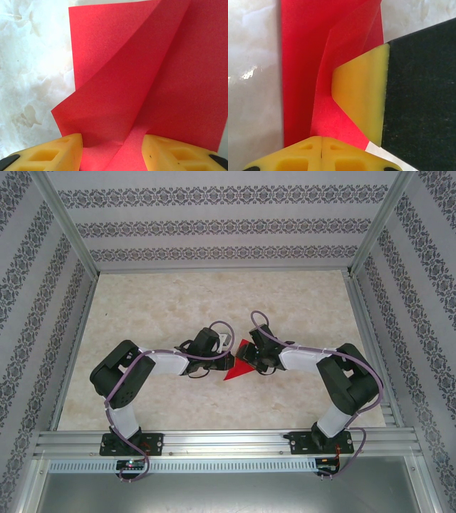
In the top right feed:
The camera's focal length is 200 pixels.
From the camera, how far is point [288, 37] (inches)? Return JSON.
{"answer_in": 4.1}

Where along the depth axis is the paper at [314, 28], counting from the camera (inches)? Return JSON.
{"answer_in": 4.5}

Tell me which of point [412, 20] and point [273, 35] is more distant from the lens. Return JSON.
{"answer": "point [412, 20]"}

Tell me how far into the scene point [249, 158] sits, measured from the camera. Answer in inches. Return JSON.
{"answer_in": 3.6}

